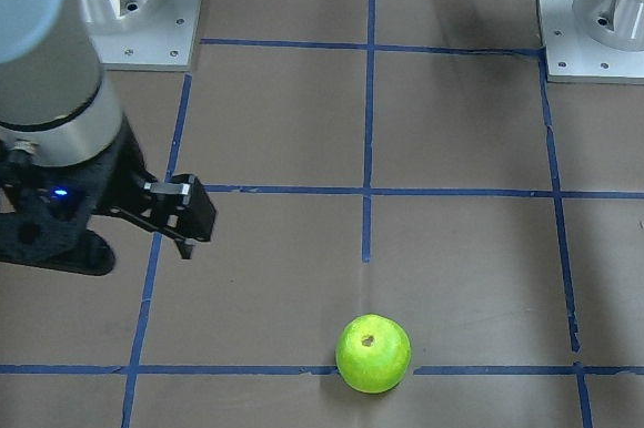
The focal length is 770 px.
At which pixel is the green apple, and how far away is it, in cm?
(373, 353), 79.1 cm
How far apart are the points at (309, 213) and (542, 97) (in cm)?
36.3
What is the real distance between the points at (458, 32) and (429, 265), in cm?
38.1
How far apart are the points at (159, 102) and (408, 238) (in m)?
0.393
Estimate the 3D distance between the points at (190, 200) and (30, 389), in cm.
40.1
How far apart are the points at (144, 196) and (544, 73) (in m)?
0.670
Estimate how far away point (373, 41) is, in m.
1.099
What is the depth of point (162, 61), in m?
1.046
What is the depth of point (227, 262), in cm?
91.2
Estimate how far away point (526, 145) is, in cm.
102.1
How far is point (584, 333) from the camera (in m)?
0.888
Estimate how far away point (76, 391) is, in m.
0.828
